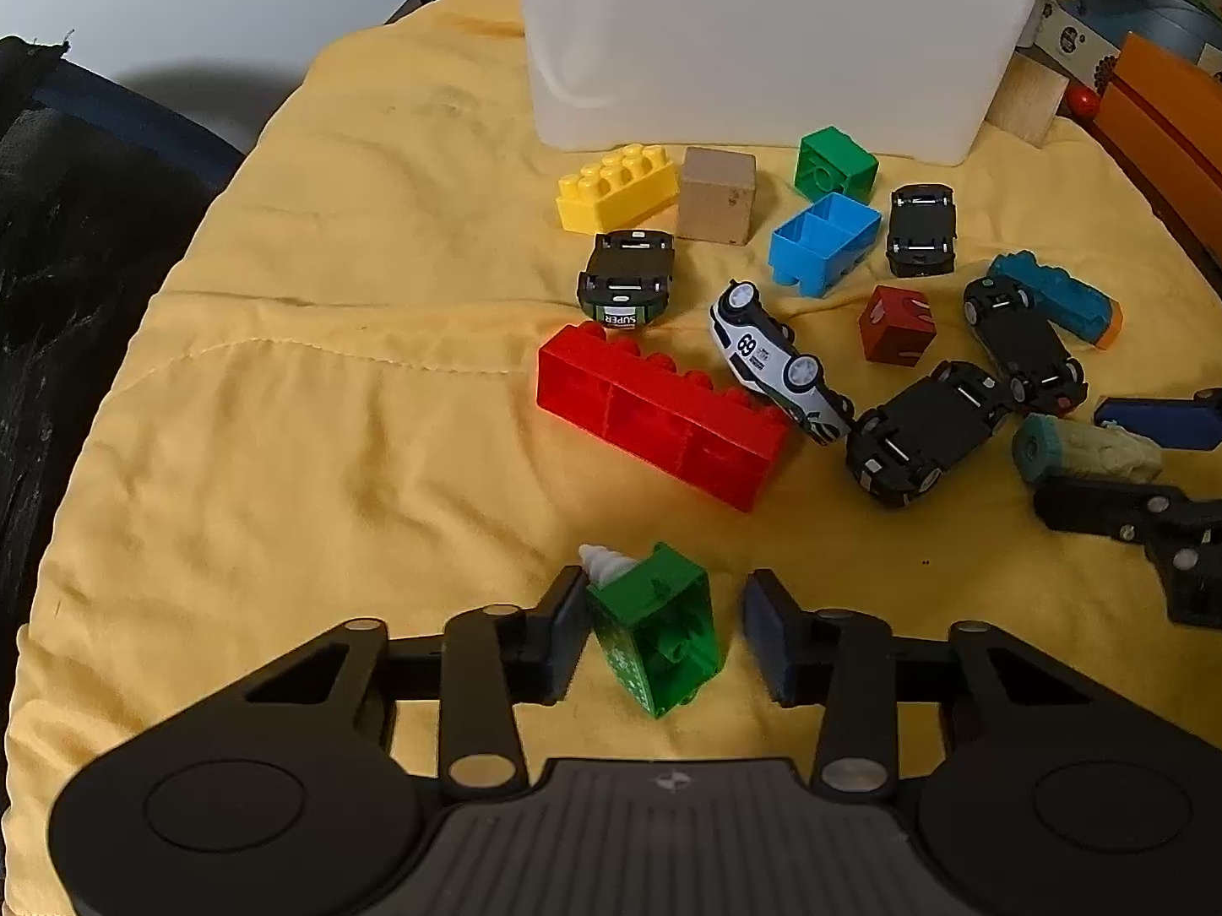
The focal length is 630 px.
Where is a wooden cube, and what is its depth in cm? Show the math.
Position in the image: (719, 194)
Endpoints: (679, 191), (754, 201)
Size in the image = sqrt((754 - 679)^2 + (201 - 191)^2) = 76 px
Actual size ≈ 3.0 cm
Distance from the camera = focal length * actual size / size in the image = 630 * 3.0 / 76 = 24.9 cm
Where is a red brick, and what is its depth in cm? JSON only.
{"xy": [664, 426], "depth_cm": 17.7}
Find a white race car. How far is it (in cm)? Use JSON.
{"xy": [778, 363], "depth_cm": 18.3}
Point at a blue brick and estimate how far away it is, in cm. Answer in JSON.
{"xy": [824, 245], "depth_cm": 23.1}
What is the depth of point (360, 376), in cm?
19.8
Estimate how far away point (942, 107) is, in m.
0.27
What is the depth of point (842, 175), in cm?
25.2
